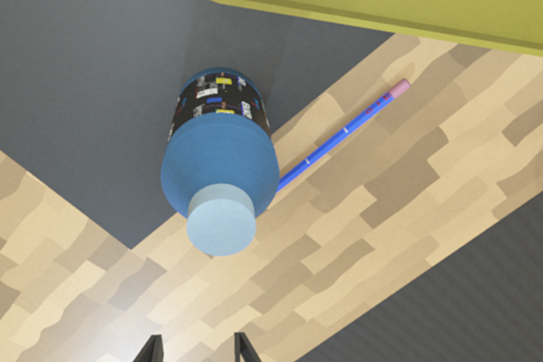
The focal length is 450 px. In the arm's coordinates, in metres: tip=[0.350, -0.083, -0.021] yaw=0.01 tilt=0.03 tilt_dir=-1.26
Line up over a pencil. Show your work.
Pencil: pixel (345, 132)
Spot straight below the gripper: (204, 218)
Gap right in the image ≈ 0.098 m
Gap up in the image ≈ -0.022 m, after correcting for the viewing angle (in raw pixels, the point is above the landing spot)
Image right, in the arm's axes = (cos(yaw), sin(yaw)) = (cos(0.01), sin(0.01)) = (1.000, 0.010)
Image up, in the arm's axes = (-sin(yaw), cos(yaw)) = (-0.010, 1.000)
Move = gap right × image right + gap up × image up = 0.098 × (1.000, 0.010) + (-0.022) × (-0.010, 1.000) = (0.098, -0.021) m
New position = tip + move = (0.350, -0.083) + (0.098, -0.021) = (0.448, -0.104) m
Length of the move = √(0.098² + (-0.021)²) = 0.100 m
Lined up before the move (within 0.02 m)? 0.100 ≥ 0.02, so no
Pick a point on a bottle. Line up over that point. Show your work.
Bottle: pixel (220, 160)
Spot straight below the gripper: (204, 218)
Gap right in the image ≈ 0.008 m
Gap up in the image ≈ 0.014 m
Image right, in the arm's axes = (cos(yaw), sin(yaw)) = (cos(0.01), sin(0.01)) = (1.000, 0.010)
Image up, in the arm's axes = (-sin(yaw), cos(yaw)) = (-0.010, 1.000)
Move = gap right × image right + gap up × image up = 0.008 × (1.000, 0.010) + 0.014 × (-0.010, 1.000) = (0.008, 0.014) m
New position = tip + move = (0.350, -0.083) + (0.008, 0.014) = (0.358, -0.069) m
Length of the move = √(0.008² + 0.014²) = 0.016 m
Lined up before the move (within 0.02 m)? 0.016 < 0.02, so yes
